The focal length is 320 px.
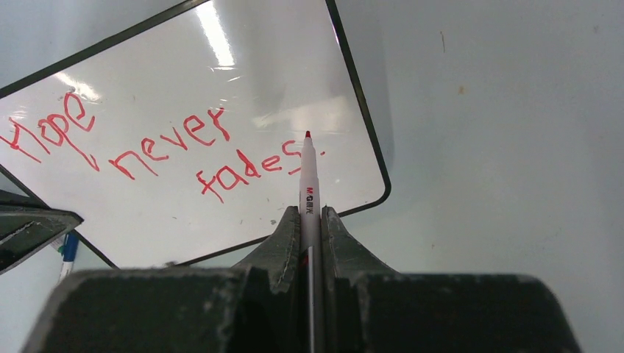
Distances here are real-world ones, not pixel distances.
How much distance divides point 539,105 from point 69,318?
367mm

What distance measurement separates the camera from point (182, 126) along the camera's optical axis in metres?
0.245

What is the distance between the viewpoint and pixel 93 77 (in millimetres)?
221

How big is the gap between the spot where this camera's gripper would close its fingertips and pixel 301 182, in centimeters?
1.6

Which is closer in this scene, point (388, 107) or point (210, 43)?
point (210, 43)

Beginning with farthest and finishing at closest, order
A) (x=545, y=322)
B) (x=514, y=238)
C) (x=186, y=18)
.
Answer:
(x=514, y=238) → (x=186, y=18) → (x=545, y=322)

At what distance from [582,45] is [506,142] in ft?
0.384

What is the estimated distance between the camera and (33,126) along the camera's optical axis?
0.239 meters

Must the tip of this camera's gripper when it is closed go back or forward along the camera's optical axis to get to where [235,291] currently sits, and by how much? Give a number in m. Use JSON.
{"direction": "back", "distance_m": 0.117}

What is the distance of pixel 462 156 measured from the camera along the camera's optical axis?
306mm

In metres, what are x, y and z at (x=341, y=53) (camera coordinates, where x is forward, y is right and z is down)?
(0.220, 0.019, -0.087)

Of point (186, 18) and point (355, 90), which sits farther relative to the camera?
point (355, 90)

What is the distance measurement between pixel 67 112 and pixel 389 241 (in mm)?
290

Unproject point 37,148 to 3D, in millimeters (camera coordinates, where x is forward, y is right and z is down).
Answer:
(248, -220, -23)

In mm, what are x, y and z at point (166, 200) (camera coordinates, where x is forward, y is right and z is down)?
(284, -133, 20)

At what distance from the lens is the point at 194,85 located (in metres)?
0.228

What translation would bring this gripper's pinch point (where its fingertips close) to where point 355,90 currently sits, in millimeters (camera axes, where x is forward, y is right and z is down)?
(86, 31, -83)

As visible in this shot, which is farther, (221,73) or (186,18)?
(221,73)

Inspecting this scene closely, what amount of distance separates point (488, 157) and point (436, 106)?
0.232 ft

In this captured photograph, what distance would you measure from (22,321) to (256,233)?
344 millimetres

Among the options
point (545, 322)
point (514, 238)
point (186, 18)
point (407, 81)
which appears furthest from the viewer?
point (407, 81)

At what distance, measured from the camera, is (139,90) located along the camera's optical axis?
22.8 centimetres

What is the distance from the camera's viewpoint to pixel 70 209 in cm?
28.4

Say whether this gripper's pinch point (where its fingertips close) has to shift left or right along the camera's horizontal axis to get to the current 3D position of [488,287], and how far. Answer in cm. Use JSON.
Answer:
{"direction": "right", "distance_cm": 1.9}

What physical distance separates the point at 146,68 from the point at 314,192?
0.535ft

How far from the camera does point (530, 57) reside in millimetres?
307

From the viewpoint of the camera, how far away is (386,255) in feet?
1.007
